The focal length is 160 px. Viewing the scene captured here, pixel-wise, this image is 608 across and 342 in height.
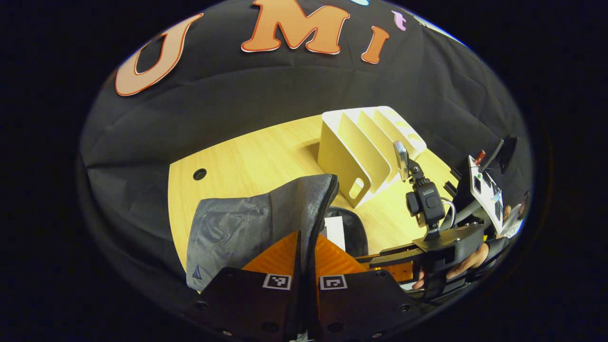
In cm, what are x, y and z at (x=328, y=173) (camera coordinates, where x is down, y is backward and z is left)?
(-0.4, -45.7, -7.7)

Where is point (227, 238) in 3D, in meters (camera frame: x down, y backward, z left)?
(0.162, -0.282, 0.170)

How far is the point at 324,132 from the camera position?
0.394m

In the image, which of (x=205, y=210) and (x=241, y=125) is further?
(x=241, y=125)

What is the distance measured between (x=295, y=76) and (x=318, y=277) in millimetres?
596

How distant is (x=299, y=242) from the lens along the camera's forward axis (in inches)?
4.52

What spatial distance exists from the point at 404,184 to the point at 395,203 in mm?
111

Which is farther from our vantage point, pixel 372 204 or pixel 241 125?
pixel 241 125

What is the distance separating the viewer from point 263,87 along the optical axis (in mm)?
423

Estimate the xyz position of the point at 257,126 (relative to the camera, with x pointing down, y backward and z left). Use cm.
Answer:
(-22.4, -57.3, 19.0)

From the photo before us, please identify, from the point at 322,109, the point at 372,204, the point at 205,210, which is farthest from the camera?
the point at 322,109

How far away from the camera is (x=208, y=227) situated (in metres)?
0.286

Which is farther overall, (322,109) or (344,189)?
(322,109)

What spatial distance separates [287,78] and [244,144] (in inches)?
12.68

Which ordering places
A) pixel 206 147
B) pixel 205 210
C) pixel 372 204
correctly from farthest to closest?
pixel 206 147 → pixel 372 204 → pixel 205 210

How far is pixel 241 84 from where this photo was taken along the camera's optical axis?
37.0 cm

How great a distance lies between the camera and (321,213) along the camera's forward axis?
0.433 feet

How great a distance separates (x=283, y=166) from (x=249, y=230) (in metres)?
0.254

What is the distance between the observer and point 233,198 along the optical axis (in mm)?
357

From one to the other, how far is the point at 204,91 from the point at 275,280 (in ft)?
1.705

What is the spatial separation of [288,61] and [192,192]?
57.2 cm

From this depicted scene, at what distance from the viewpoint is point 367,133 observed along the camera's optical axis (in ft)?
1.436

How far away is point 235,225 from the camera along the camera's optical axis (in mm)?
303
